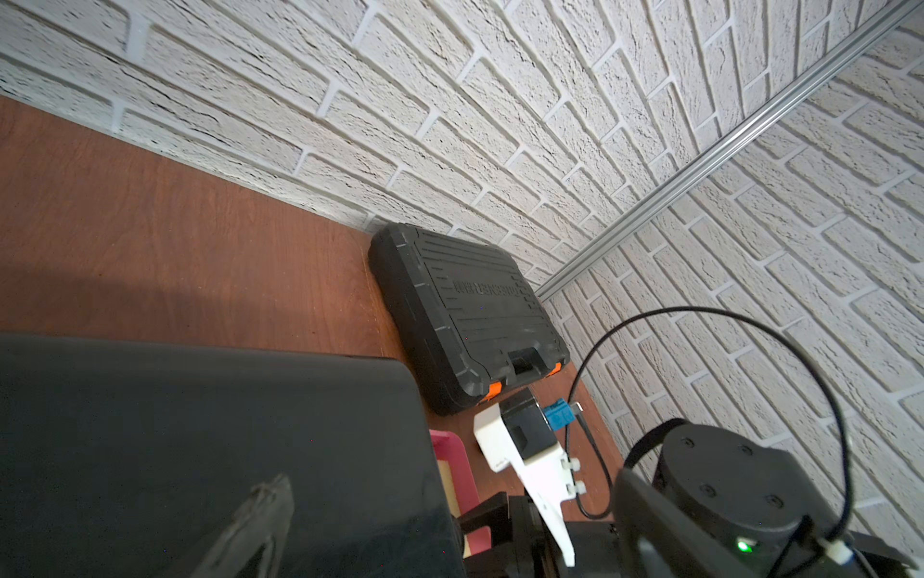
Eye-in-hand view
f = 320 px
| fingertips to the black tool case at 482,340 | 14.4 inches |
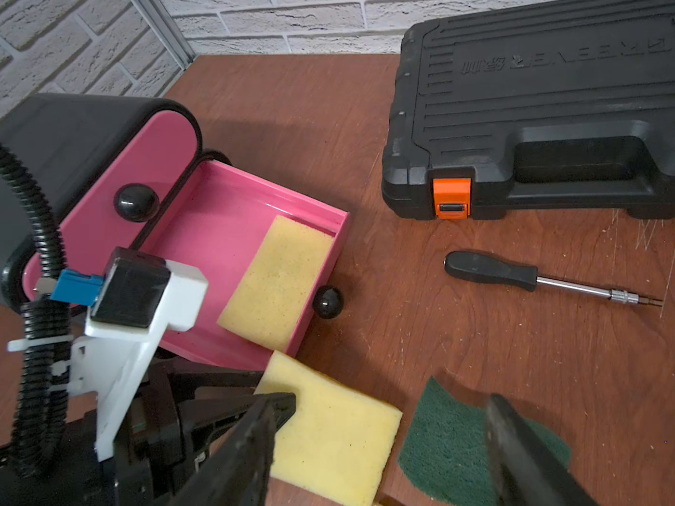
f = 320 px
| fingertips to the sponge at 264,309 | 9.7 inches |
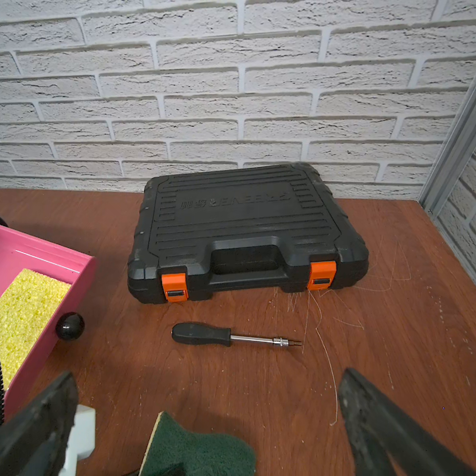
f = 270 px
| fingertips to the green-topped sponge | 10.0 inches |
